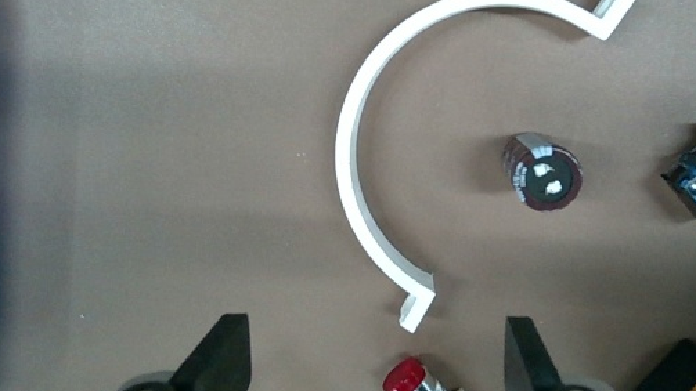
how far do I still have to push forward to be even with the capacitor at (541,167)
A. 7.4 cm
B. 5.0 cm
Answer: A.
How far must the jaws travel forward to reach the level of the white curved clip?
A. 8.9 cm
B. 5.5 cm
Answer: A.
Which direction and how far sideways to align the fingertips with the capacitor at (541,167)?
A. left: 6.8 cm
B. right: 6.8 cm
Answer: B.
Must the end effector translate rightward to align with the white curved clip?
A. Yes
B. No
Answer: A.
